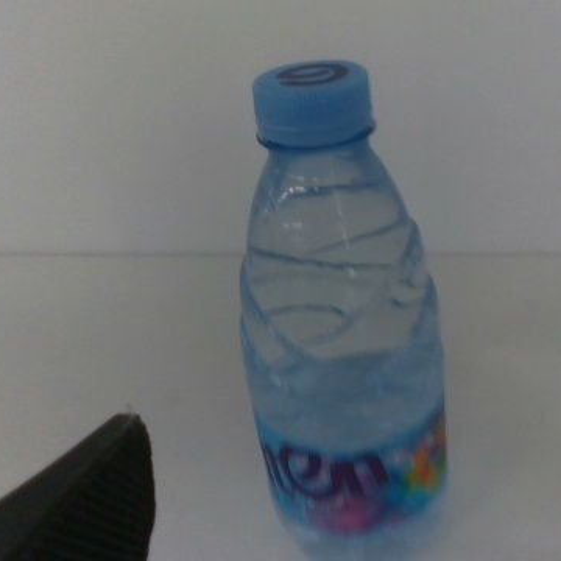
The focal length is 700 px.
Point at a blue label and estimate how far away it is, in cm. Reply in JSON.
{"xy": [348, 493], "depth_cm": 22.4}
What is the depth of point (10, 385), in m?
0.364
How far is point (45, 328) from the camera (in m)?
0.409
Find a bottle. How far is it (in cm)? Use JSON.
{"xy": [340, 317], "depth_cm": 20.4}
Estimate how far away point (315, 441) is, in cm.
21.7
